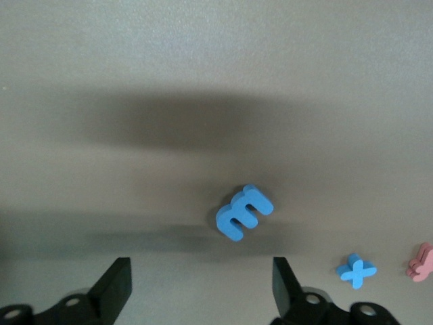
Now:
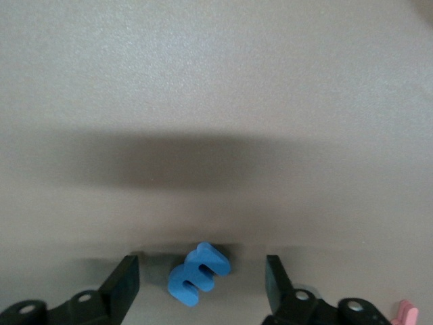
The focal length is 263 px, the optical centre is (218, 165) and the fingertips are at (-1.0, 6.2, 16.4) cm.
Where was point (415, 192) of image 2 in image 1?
out of view
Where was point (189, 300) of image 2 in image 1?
[234, 235]
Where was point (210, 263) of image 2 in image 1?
[255, 202]
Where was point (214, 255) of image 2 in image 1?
[259, 195]
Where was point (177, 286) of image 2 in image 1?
[225, 223]
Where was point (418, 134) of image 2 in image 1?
out of view
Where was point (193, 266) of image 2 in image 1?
[240, 206]
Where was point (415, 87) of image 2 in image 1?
out of view
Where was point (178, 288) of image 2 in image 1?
[226, 225]
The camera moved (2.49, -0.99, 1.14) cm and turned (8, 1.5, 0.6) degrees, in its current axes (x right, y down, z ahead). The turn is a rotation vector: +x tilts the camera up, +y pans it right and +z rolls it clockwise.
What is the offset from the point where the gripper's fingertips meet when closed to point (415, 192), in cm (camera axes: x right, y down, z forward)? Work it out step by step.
In image 1: out of view, so can't triangulate
Estimated depth ~ 17.2 cm
Right of the camera = (x - centre x) * depth / focal length = (415 - 218) * 17.2 / 263 = 12.9 cm
Down from the camera = (y - centre y) * depth / focal length = (192 - 165) * 17.2 / 263 = 1.8 cm
Offset = (right, down, depth) - fingertips = (12.9, 1.8, 17.2) - (-1.0, 6.2, 16.4) = (13.9, -4.4, 0.8) cm
Would the fingertips close on that exact spot? no
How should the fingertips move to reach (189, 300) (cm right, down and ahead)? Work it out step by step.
In image 1: (234, 235)
Lens distortion: small
Corrected for the turn = (234, 235) rotated by (-8, -1.5, -0.6) degrees = (229, 276)
Parallax in x = 229 - 189 = 40 px
Pixels from centre = 229 - 218 = 11 px
Depth = (focal length * move right - pixels from centre * move ahead) / parallax = (263 * 2.49 - 11 * 1.14) / 40 = (654.87 - 12.54) / 40 = 642.33 / 40 = 16.1 cm
Right of the camera = (x - centre x) * depth / focal length = (189 - 218) * 16.1 / 263 = -1.8 cm
Down from the camera = (y - centre y) * depth / focal length = (300 - 165) * 16.1 / 263 = 8.3 cm
Offset = (right, down, depth) - fingertips = (-1.8, 8.3, 16.1) - (-1.0, 6.2, 16.4) = (-0.8, 2.1, -0.3) cm
Would the fingertips close on that exact spot? no
